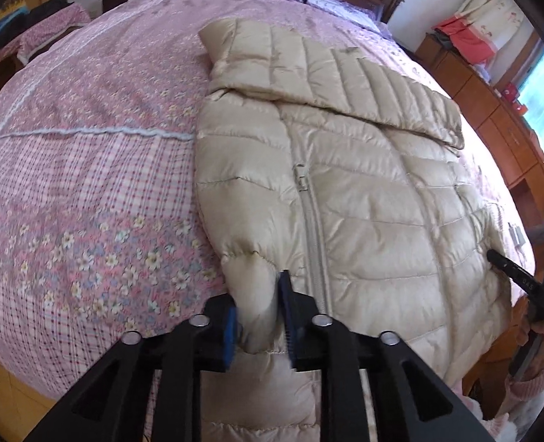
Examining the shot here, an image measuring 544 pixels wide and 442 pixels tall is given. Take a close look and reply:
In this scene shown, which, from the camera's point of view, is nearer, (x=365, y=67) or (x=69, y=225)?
(x=69, y=225)

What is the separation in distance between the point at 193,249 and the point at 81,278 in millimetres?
85

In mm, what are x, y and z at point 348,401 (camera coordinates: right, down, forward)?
(20, 45, 41)

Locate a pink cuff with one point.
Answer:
(531, 388)

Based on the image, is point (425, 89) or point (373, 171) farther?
point (425, 89)

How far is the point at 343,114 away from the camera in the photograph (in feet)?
0.72

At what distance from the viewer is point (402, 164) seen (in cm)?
20.8

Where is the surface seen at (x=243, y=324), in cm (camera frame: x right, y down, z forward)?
(-1.3, 4.7, 9.5)

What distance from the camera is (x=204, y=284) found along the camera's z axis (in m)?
0.13

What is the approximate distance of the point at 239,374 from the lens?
0.317ft

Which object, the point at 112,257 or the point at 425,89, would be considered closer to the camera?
the point at 112,257

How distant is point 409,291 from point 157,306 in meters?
0.17

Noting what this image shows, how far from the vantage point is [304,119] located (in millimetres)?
194

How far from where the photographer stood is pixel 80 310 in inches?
3.98

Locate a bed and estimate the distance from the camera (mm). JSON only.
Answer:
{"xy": [79, 195], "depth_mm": 122}

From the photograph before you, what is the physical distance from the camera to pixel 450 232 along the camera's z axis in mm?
180

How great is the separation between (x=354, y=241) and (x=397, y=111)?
21.7 cm

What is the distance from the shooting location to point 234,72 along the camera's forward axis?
0.19 m

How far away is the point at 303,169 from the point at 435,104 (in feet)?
1.09
